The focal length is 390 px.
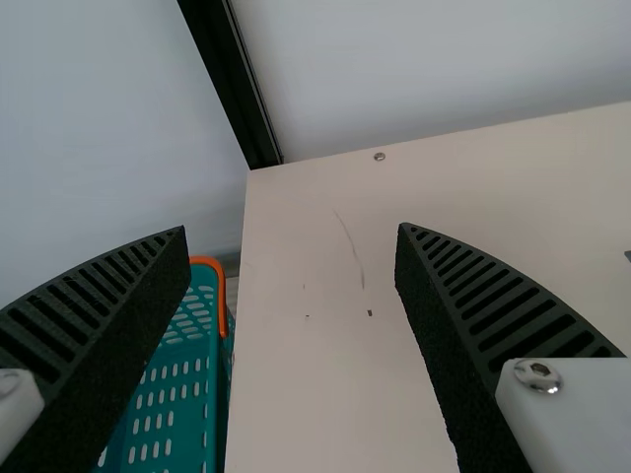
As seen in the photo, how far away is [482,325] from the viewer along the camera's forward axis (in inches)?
3.39

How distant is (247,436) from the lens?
12.10 inches

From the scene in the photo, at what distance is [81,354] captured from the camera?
3.07 inches

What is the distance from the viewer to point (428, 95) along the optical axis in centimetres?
49.2

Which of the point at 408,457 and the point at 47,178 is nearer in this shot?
the point at 408,457

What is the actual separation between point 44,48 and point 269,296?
1.180 feet

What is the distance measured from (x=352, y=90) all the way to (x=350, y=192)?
0.443 feet

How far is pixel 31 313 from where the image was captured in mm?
84

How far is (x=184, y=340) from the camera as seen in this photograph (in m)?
0.605

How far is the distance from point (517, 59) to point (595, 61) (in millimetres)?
103

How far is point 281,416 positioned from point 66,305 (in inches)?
10.35

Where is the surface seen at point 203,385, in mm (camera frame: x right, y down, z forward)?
(-169, 234, 576)

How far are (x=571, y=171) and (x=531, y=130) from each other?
3.03 inches

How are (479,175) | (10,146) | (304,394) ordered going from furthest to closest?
(10,146) → (479,175) → (304,394)

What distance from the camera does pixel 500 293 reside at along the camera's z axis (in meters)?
0.093

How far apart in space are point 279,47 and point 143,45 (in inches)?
5.83

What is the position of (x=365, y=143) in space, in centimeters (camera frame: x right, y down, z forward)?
(7.0, -12.3, 54.2)

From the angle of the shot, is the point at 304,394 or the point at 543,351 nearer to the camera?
the point at 543,351

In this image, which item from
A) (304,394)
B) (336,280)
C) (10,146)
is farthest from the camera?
(10,146)

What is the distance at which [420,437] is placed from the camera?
28.5cm

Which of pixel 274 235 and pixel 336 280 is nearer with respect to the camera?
pixel 336 280

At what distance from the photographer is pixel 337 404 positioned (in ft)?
1.017

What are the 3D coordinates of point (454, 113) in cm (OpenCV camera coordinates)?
(18.7, -15.7, 51.7)
